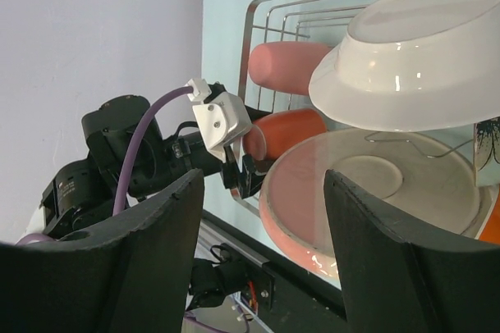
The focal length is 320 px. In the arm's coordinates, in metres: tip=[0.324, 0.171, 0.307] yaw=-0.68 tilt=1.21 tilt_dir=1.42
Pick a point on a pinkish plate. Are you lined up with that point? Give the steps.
Pinkish plate: at (373, 172)
Where the gripper would land if lowered straight down: (468, 163)
Gap right in the picture: about -0.064 m
Gap up in the picture: about -0.008 m
Picture right, in the arm's axes = (cos(yaw), sin(yaw)) = (cos(-0.68), sin(-0.68)) = (0.778, -0.629)
Picture up, in the arm's axes = (-sin(yaw), cos(yaw)) = (0.629, 0.778)
Move = gap right * picture right + gap up * picture up = -0.064 * (0.778, -0.629) + (-0.008) * (0.629, 0.778) = (-0.055, 0.034) m
Target = tip + move = (0.324, 0.171) + (-0.055, 0.034) = (0.269, 0.205) m
Distance to move = sqrt((-0.055)^2 + 0.034^2) = 0.065 m
Lined up (within 0.02 m)? 0.065 >= 0.02, so no
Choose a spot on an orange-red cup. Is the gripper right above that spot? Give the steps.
Orange-red cup: at (287, 132)
Where the gripper would land if lowered straight down: (468, 163)
Gap right in the picture: about -0.170 m
Gap up in the picture: about 0.035 m
Picture right, in the arm's axes = (cos(yaw), sin(yaw)) = (cos(-0.68), sin(-0.68)) = (0.778, -0.629)
Picture up, in the arm's axes = (-sin(yaw), cos(yaw)) = (0.629, 0.778)
Move = gap right * picture right + gap up * picture up = -0.170 * (0.778, -0.629) + 0.035 * (0.629, 0.778) = (-0.110, 0.134) m
Target = tip + move = (0.324, 0.171) + (-0.110, 0.134) = (0.214, 0.305) m
Distance to move = sqrt((-0.110)^2 + 0.134^2) = 0.173 m
Lined up (within 0.02 m)? 0.173 >= 0.02, so no
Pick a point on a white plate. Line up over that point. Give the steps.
White plate: at (419, 54)
Where the gripper would land if lowered straight down: (468, 163)
Gap right in the picture: about 0.013 m (as if seen from straight overhead; perspective puts the point's pixel left of the landing spot)
Gap up in the picture: about 0.075 m
Picture right, in the arm's axes = (cos(yaw), sin(yaw)) = (cos(-0.68), sin(-0.68)) = (0.778, -0.629)
Picture up, in the arm's axes = (-sin(yaw), cos(yaw)) = (0.629, 0.778)
Move = gap right * picture right + gap up * picture up = 0.013 * (0.778, -0.629) + 0.075 * (0.629, 0.778) = (0.057, 0.050) m
Target = tip + move = (0.324, 0.171) + (0.057, 0.050) = (0.381, 0.221) m
Distance to move = sqrt(0.057^2 + 0.050^2) = 0.076 m
Lined up already (within 0.02 m)? 0.076 >= 0.02, so no
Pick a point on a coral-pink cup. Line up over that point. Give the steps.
Coral-pink cup: at (287, 62)
Where the gripper would land if lowered straight down: (468, 163)
Gap right in the picture: about -0.188 m
Gap up in the picture: about 0.126 m
Picture right, in the arm's axes = (cos(yaw), sin(yaw)) = (cos(-0.68), sin(-0.68)) = (0.778, -0.629)
Picture up, in the arm's axes = (-sin(yaw), cos(yaw)) = (0.629, 0.778)
Move = gap right * picture right + gap up * picture up = -0.188 * (0.778, -0.629) + 0.126 * (0.629, 0.778) = (-0.067, 0.216) m
Target = tip + move = (0.324, 0.171) + (-0.067, 0.216) = (0.257, 0.387) m
Distance to move = sqrt((-0.067)^2 + 0.216^2) = 0.226 m
Lined up already (within 0.02 m)? 0.226 >= 0.02, so no
